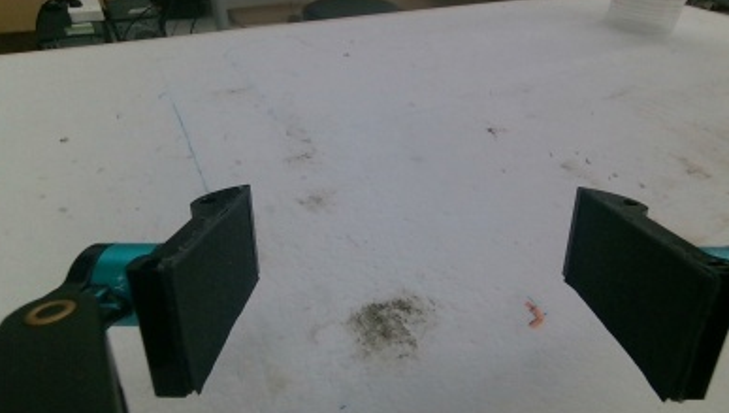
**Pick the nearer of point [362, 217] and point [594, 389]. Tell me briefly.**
Between point [362, 217] and point [594, 389], the one that comes first in depth is point [594, 389].

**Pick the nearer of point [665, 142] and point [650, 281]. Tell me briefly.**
Between point [665, 142] and point [650, 281], the one that comes first in depth is point [650, 281].

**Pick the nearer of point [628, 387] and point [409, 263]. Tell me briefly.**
Between point [628, 387] and point [409, 263], the one that comes first in depth is point [628, 387].

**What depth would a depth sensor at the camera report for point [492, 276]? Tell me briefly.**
Point [492, 276] appears at a camera distance of 16.6 cm.

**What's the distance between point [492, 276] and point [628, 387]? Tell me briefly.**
The vector from point [492, 276] to point [628, 387] has a length of 5.8 cm.

